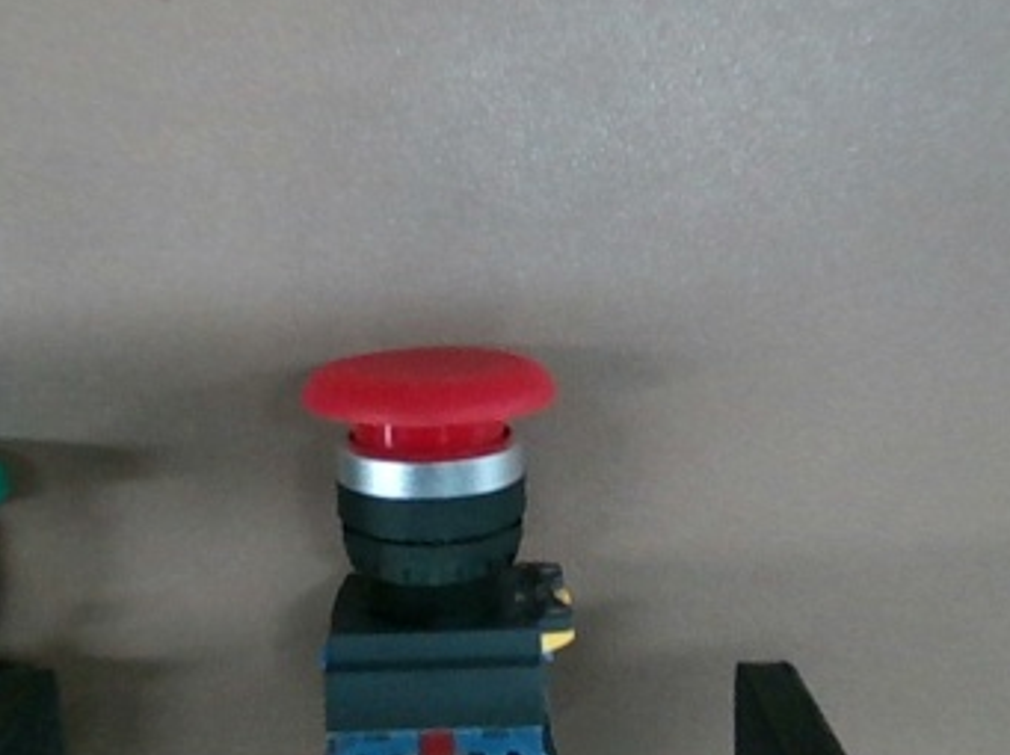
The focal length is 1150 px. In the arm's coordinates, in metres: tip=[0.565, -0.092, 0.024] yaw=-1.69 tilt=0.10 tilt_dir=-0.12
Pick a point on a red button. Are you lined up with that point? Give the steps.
Red button: at (427, 623)
Going straight down, the gripper lands at: (402, 666)
Gap right in the picture ≈ 0.003 m
Gap up in the picture ≈ 0.004 m
Picture right, in the arm's axes = (cos(yaw), sin(yaw)) = (cos(-1.69), sin(-1.69)) = (-0.119, -0.993)
Picture up, in the arm's axes = (-sin(yaw), cos(yaw)) = (0.993, -0.119)
Move = gap right * picture right + gap up * picture up = 0.003 * (-0.119, -0.993) + 0.004 * (0.993, -0.119) = (0.004, -0.003) m
New position = tip + move = (0.565, -0.092) + (0.004, -0.003) = (0.569, -0.095) m
Length of the move = sqrt(0.004^2 + (-0.003)^2) = 0.005 m
Lined up (within 0.02 m)? 0.005 < 0.02, so yes
